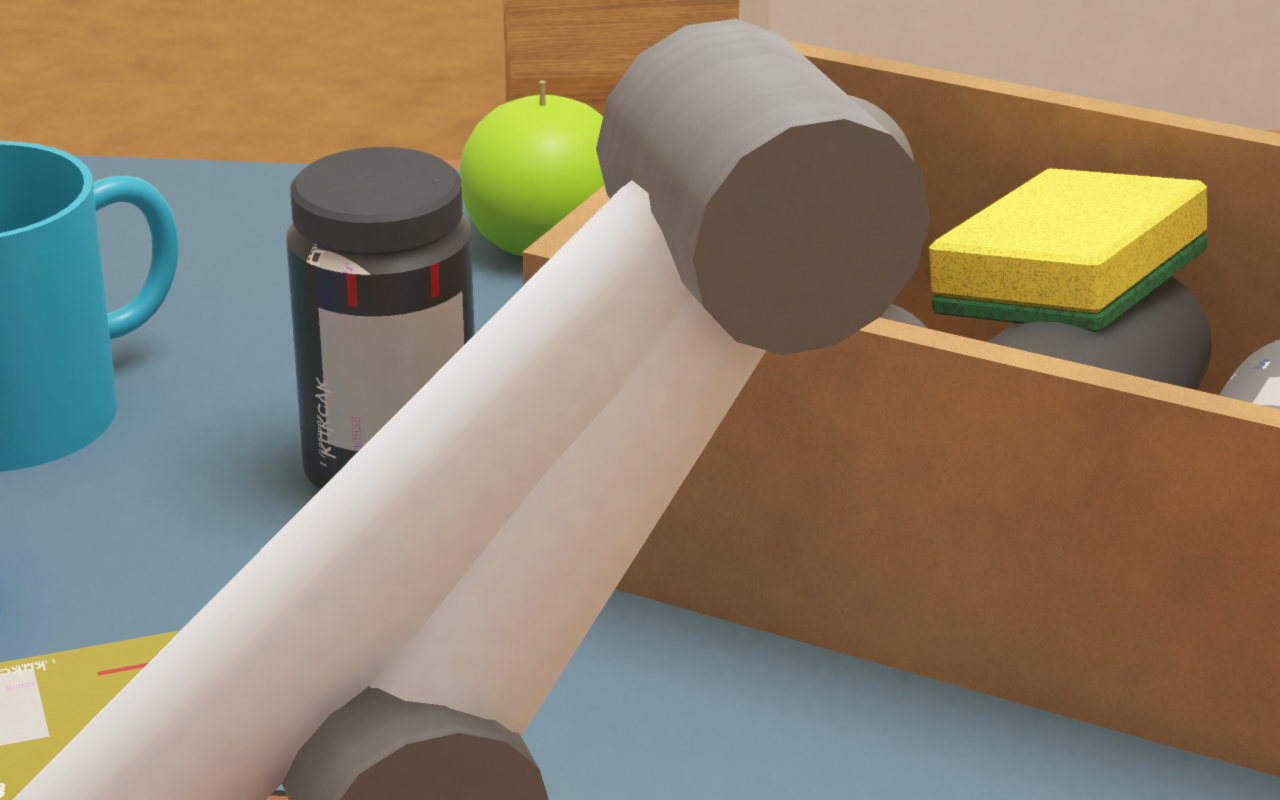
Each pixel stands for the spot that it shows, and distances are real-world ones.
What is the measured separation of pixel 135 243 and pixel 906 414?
438 mm

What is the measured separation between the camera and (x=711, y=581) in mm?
923

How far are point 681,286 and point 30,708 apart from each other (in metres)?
0.270

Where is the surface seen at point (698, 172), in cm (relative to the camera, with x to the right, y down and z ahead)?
(1.2, -4.7, 57.8)

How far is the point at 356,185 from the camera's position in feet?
3.115

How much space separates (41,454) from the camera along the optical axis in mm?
1015

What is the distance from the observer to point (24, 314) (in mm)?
987

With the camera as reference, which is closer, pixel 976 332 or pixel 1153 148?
pixel 1153 148

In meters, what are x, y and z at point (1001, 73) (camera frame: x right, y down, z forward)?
(0.308, -0.278, 2.381)

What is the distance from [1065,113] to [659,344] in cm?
43.8

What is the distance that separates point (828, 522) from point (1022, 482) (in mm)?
71

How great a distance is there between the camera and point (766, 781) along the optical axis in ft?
2.795

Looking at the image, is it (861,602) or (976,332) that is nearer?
(861,602)

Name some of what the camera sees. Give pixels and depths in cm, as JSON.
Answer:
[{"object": "sponge", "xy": [1069, 248], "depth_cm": 90.1}, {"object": "jar", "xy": [373, 292], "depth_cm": 93.9}]

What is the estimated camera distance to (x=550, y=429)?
0.602m

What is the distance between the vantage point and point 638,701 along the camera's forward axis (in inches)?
34.97

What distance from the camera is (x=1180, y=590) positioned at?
0.839 meters
